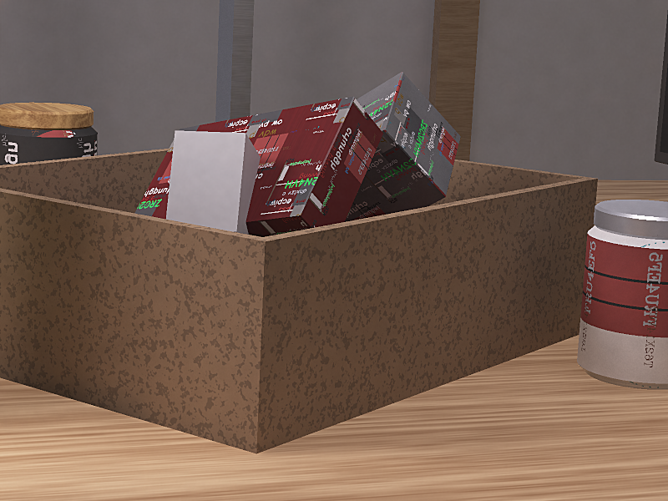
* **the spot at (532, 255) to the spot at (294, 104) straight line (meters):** 2.779
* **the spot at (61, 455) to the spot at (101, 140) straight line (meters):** 2.978
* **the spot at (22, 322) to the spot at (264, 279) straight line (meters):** 0.200
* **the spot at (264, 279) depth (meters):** 0.800
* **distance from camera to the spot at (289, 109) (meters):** 1.008
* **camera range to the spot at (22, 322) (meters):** 0.920
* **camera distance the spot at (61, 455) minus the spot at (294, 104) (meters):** -2.989
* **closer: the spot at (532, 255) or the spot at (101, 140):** spot at (532, 255)
